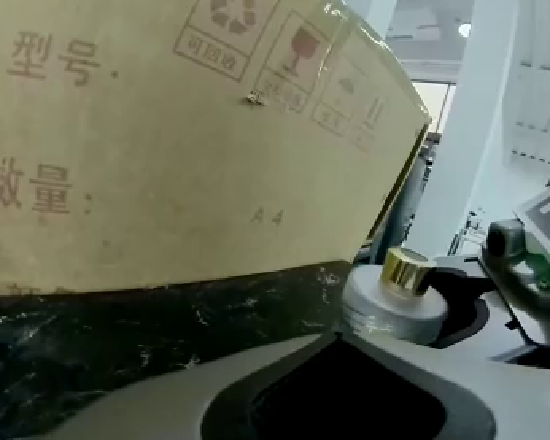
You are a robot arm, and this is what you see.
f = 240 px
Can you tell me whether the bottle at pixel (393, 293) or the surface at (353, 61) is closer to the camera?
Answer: the bottle at pixel (393, 293)
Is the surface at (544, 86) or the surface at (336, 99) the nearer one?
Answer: the surface at (336, 99)
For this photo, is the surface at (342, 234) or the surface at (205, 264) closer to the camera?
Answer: the surface at (205, 264)
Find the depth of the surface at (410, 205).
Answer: about 127.4 centimetres
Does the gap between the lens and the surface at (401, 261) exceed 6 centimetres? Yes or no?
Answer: yes
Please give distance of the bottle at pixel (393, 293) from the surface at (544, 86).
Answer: about 368.1 centimetres
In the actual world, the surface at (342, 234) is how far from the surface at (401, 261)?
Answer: about 22.5 centimetres
